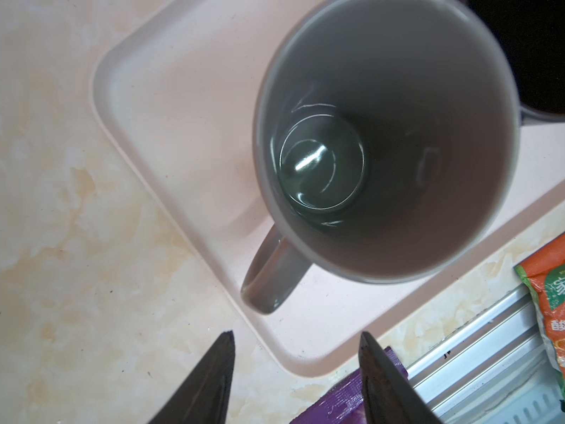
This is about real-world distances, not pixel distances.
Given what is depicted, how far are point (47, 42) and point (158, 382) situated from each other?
24.6cm

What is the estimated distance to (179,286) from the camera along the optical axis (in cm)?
19.1

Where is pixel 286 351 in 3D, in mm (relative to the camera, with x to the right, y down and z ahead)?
(4, 108, 197)

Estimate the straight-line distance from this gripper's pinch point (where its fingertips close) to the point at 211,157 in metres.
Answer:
0.13

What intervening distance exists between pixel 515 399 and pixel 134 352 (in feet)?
1.11

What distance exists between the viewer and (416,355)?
0.666 ft

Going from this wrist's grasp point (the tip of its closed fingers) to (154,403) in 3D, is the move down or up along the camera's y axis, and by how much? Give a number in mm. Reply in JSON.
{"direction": "down", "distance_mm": 98}

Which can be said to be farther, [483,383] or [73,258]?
[483,383]

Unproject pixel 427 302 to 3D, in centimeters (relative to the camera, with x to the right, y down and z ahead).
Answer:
(11.8, 6.9, 18.7)

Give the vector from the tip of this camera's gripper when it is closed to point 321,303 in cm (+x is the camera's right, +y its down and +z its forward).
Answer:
(2.6, 2.1, 9.6)

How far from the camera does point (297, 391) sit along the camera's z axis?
8.03 inches

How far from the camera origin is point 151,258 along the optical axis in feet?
0.62

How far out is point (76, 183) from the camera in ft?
0.59

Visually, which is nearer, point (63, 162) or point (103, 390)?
point (63, 162)

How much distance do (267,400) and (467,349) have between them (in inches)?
7.17

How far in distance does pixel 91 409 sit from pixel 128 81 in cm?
24.1

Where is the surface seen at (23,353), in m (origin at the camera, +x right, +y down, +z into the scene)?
(-0.198, 0.102, 0.196)

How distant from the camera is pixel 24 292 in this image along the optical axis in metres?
0.19

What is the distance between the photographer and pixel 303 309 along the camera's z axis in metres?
0.19

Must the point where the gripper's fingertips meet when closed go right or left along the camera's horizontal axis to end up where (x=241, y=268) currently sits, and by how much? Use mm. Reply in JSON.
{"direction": "left", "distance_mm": 37}

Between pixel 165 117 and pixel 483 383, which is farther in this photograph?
pixel 483 383

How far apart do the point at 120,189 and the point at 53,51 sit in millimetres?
95

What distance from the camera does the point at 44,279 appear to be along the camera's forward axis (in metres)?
0.19

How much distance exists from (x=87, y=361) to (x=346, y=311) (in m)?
0.21

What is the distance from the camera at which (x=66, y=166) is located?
179mm
